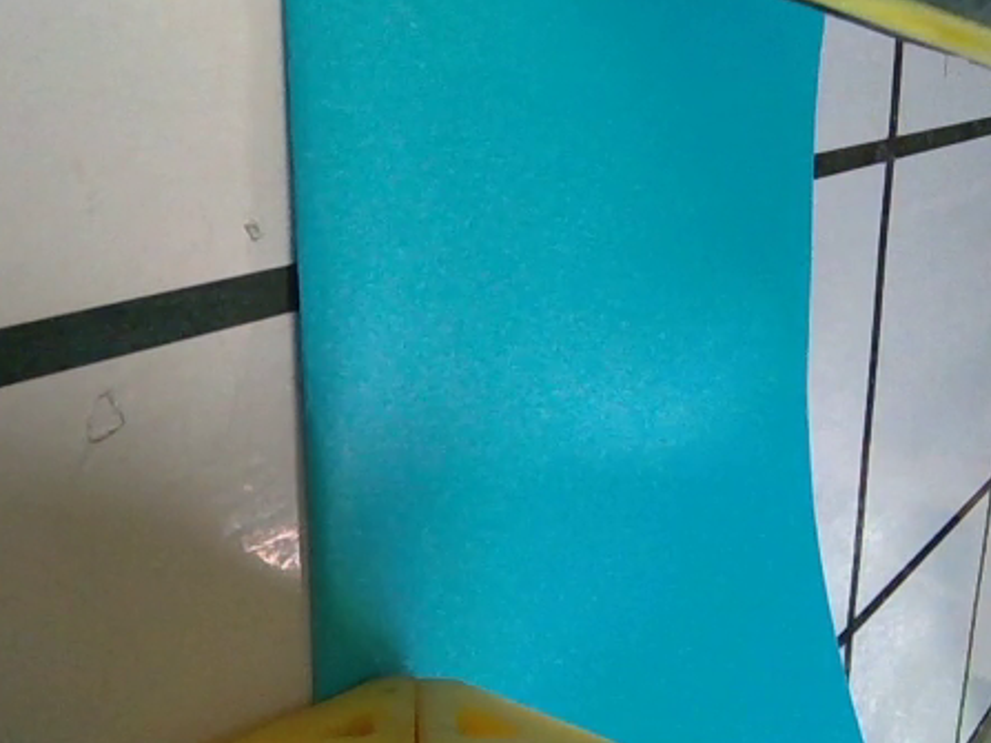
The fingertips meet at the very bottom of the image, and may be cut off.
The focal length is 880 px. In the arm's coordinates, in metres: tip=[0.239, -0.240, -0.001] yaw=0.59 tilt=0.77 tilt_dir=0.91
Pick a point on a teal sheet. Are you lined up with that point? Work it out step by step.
Teal sheet: at (553, 118)
Spot straight below the gripper: (398, 724)
Gap right in the image ≈ 0.023 m
Gap up in the image ≈ 0.063 m
Image right, in the arm's axes = (cos(yaw), sin(yaw)) = (cos(0.59), sin(0.59)) = (0.831, 0.556)
Image up, in the arm's axes = (-sin(yaw), cos(yaw)) = (-0.556, 0.831)
Move = gap right × image right + gap up × image up = 0.023 × (0.831, 0.556) + 0.063 × (-0.556, 0.831) = (-0.016, 0.065) m
Goal = tip + move = (0.239, -0.240) + (-0.016, 0.065) = (0.223, -0.175) m
Distance to move = √((-0.016)² + 0.065²) = 0.067 m
Lined up (within 0.02 m)? 0.067 ≥ 0.02, so no
